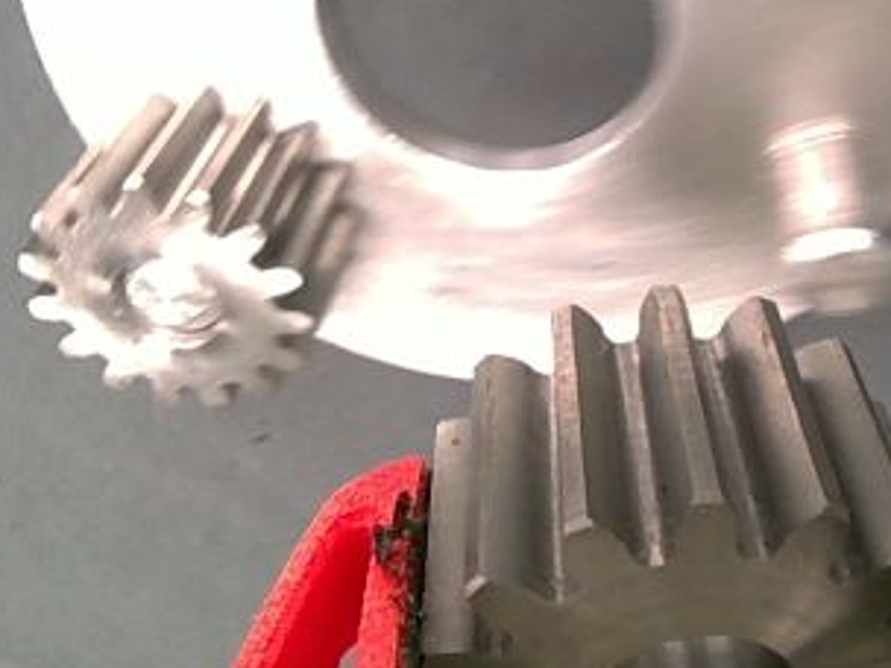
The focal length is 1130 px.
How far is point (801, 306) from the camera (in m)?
0.179
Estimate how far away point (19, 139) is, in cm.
18.4
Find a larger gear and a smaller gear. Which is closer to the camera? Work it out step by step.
Larger gear: pixel (690, 572), depth: about 7.8 cm
Smaller gear: pixel (189, 247), depth: about 15.2 cm
Comparison: 7.8 < 15.2
Answer: larger gear
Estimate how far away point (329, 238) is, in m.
0.172
